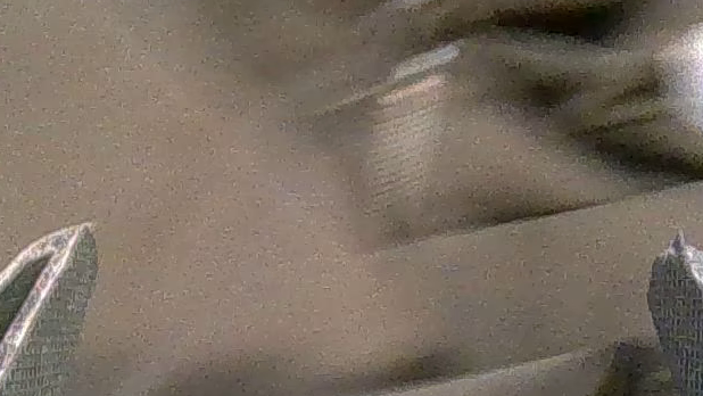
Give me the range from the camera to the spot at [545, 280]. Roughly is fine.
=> Looks like 33 centimetres.
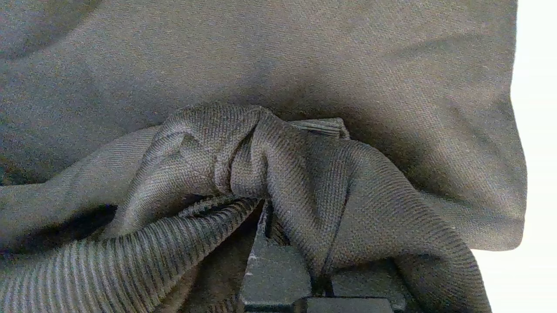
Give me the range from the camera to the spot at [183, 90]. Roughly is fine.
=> Looks like 12 centimetres.
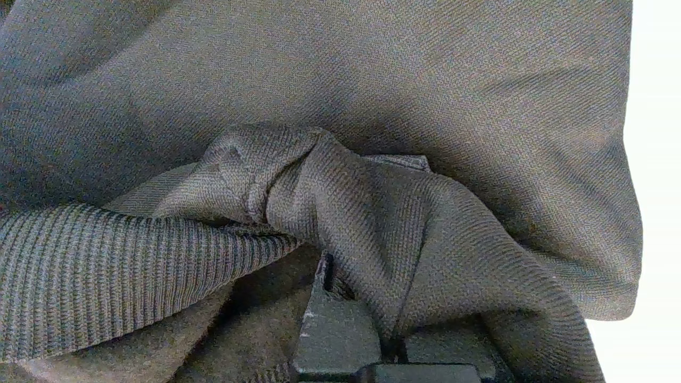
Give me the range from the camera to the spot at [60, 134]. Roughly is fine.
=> Looks like 12 centimetres.
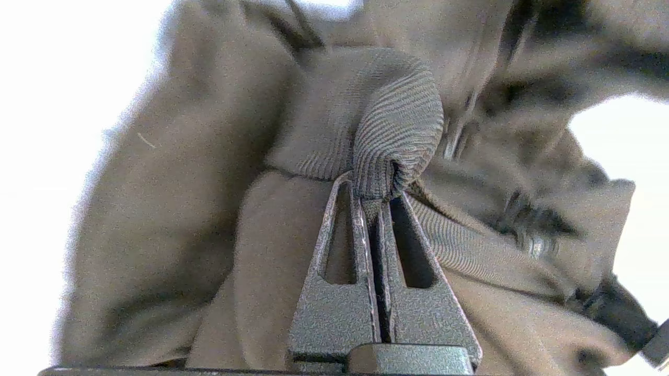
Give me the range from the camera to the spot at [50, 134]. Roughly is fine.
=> Looks like 18 centimetres.
